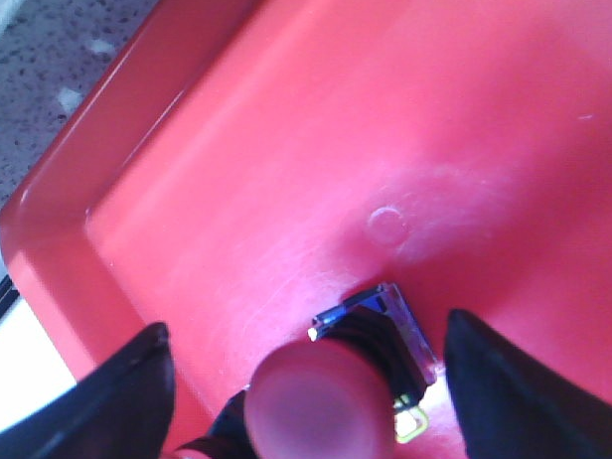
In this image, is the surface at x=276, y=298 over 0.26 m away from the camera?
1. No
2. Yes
1
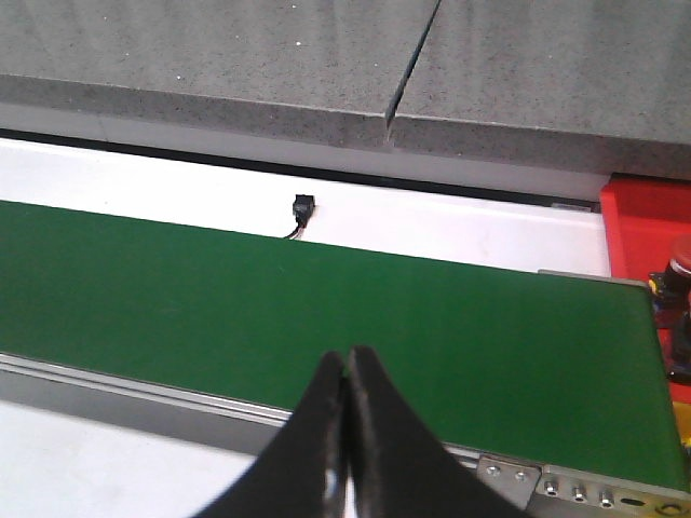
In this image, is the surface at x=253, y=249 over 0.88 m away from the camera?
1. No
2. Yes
1
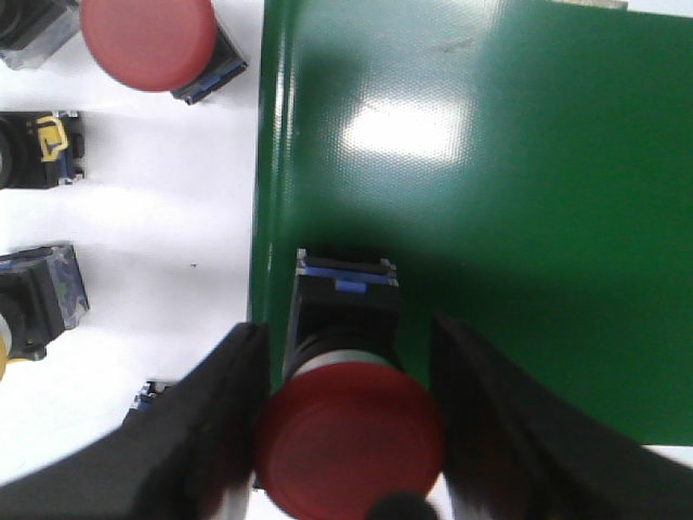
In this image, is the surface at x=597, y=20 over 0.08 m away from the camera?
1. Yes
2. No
1
